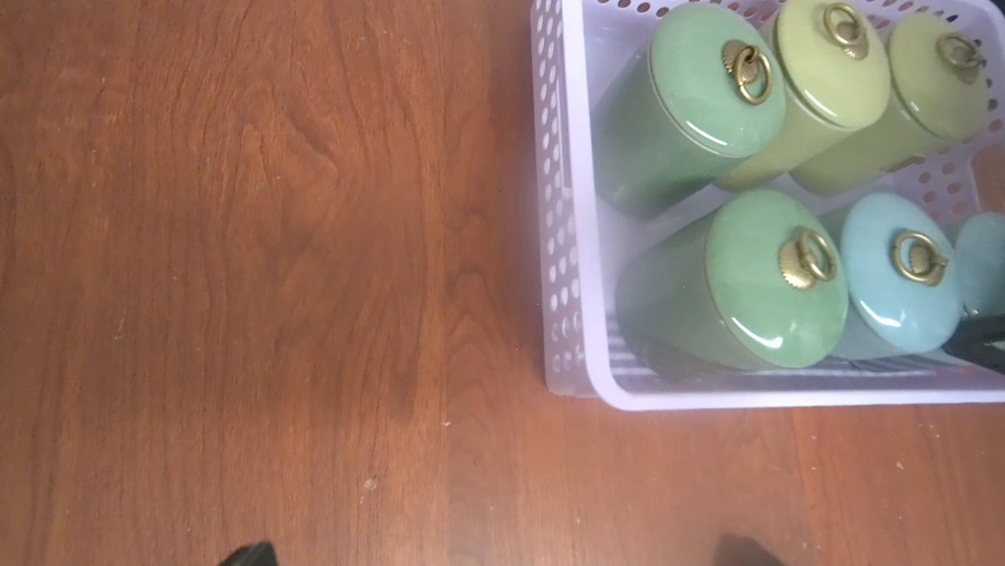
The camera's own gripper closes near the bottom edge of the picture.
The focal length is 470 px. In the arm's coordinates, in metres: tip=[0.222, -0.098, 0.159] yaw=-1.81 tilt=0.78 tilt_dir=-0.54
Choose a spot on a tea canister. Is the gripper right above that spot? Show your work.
Tea canister: at (992, 263)
Going straight down, the gripper lands at: (414, 474)
Gap right in the image ≈ 0.291 m
Gap up in the image ≈ 0.100 m
Image right, in the arm's axes = (cos(yaw), sin(yaw)) = (cos(-1.81), sin(-1.81)) = (-0.237, -0.972)
Image up, in the arm's axes = (-sin(yaw), cos(yaw)) = (0.972, -0.237)
Move = gap right × image right + gap up × image up = 0.291 × (-0.237, -0.972) + 0.100 × (0.972, -0.237) = (0.028, -0.307) m
Target = tip + move = (0.222, -0.098) + (0.028, -0.307) = (0.250, -0.405) m
Length of the move = √(0.028² + (-0.307)²) = 0.308 m
Lined up (within 0.02 m)? 0.308 ≥ 0.02, so no
